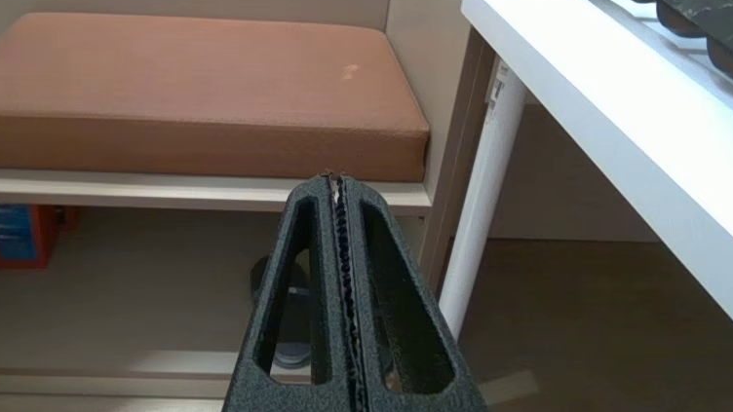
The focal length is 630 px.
<question>The table at 670,168 or pixel 71,261, which one's closer?</question>
<answer>the table at 670,168</answer>
<question>Pixel 185,50 or the cushion at 181,96, which one's closer?</question>
<answer>the cushion at 181,96</answer>
<question>Pixel 597,260 or pixel 64,390, which one's closer?</question>
<answer>pixel 64,390</answer>
<question>Pixel 583,170 or pixel 64,388, which one's closer?</question>
<answer>pixel 64,388</answer>
